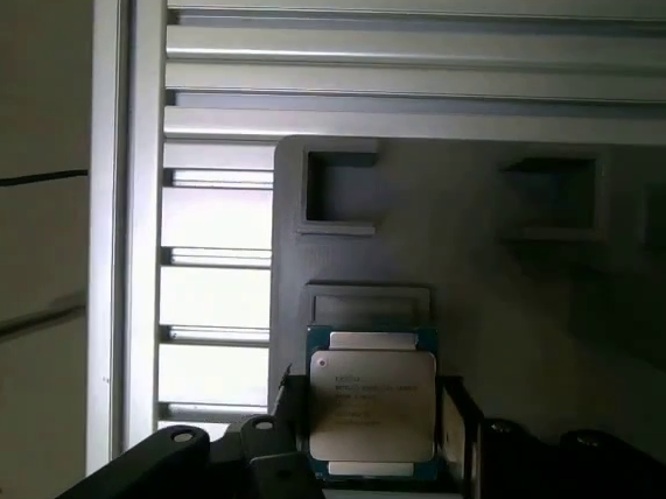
Find the distance between the spot at pixel (x=289, y=415) and the cpu @ (x=372, y=403). [inches]
Answer:
1.4 in.
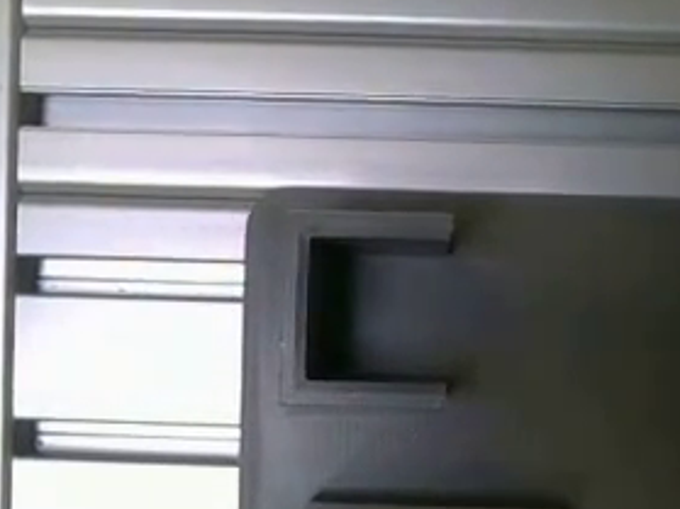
Find the distance between the spot at pixel (x=106, y=174) and the spot at pixel (x=244, y=461). [inches]
Answer:
3.0 in.
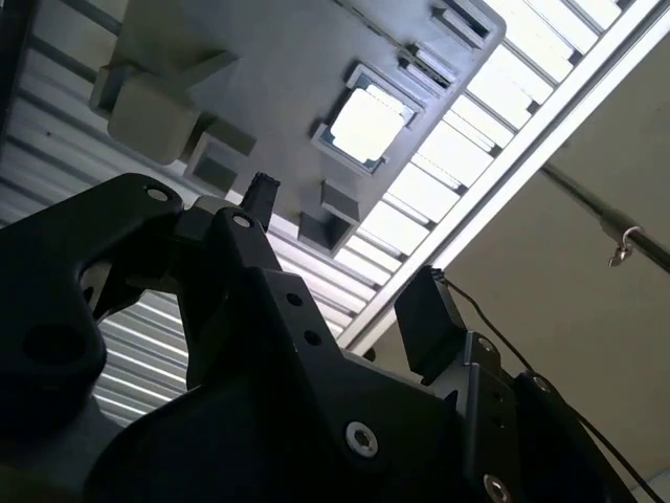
Find the distance between the cpu @ (x=366, y=126) and the spot at pixel (x=337, y=324). [inches]
Answer:
8.1 in.
